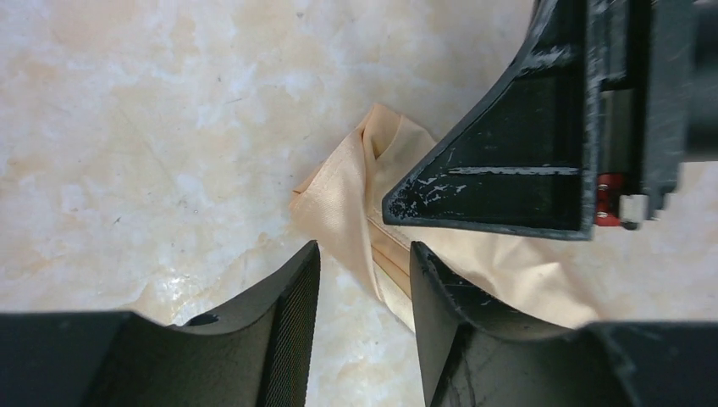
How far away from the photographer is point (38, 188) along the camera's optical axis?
0.208m

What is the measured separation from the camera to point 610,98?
0.120 meters

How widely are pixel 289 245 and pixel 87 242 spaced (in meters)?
0.116

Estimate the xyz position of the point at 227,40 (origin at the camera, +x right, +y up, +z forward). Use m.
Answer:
(-0.084, 0.099, 0.221)

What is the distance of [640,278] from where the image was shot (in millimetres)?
239

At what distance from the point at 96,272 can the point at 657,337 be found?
0.255m

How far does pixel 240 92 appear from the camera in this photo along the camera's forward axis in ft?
0.723

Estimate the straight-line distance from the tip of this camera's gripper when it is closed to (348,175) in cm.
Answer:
5.5

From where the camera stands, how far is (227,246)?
0.216 m

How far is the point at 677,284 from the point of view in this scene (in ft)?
0.791

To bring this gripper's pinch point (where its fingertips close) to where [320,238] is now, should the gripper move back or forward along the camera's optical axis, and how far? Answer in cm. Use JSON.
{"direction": "forward", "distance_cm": 6.2}

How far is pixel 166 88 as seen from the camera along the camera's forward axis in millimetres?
216

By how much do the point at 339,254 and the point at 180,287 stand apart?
0.312ft

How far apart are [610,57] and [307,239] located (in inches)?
6.66

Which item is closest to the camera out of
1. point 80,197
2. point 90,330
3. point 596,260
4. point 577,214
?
point 90,330

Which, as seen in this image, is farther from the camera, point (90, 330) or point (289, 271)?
point (289, 271)

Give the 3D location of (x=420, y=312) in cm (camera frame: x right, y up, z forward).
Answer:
(1.7, -3.3, 11.3)

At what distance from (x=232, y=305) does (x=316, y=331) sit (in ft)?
0.475

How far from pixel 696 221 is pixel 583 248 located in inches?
3.29

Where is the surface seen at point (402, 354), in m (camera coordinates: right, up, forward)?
(0.023, -0.092, 0.224)

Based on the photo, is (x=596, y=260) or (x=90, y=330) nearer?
(x=90, y=330)

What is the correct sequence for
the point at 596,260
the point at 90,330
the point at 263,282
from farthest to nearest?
the point at 596,260, the point at 263,282, the point at 90,330

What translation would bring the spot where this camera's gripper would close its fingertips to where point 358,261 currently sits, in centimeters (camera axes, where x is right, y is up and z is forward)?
(-0.4, -1.3, 5.8)

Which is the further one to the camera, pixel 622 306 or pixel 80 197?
pixel 622 306

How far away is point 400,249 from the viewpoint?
8.51 inches

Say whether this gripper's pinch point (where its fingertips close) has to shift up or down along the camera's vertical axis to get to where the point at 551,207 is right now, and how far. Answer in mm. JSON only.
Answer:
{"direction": "up", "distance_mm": 18}

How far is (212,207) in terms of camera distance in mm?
216
